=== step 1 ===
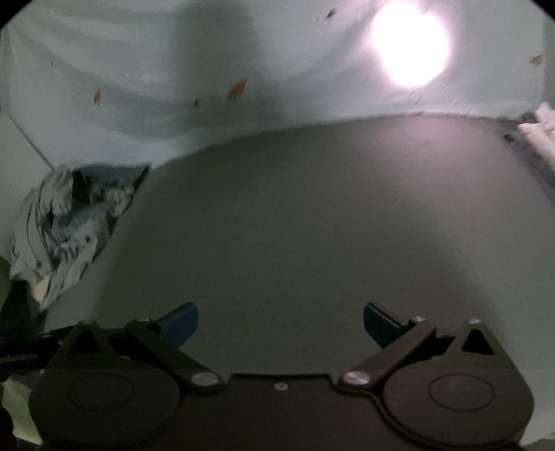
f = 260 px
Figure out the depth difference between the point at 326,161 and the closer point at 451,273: 0.219 metres
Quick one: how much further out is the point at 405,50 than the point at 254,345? 0.123 metres
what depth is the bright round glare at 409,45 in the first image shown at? 0.402 metres
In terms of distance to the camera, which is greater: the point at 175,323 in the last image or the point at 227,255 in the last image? the point at 227,255 in the last image
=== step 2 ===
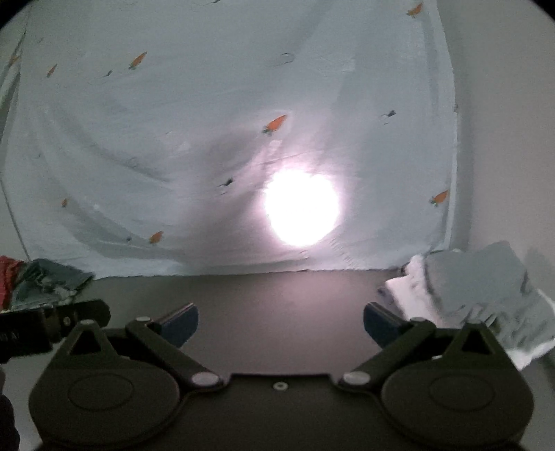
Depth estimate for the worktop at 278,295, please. 0.643 metres
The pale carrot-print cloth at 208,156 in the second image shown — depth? 0.620 metres
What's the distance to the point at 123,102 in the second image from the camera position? 0.560 metres
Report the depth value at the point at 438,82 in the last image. 0.511 metres
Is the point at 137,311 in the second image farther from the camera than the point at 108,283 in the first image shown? yes
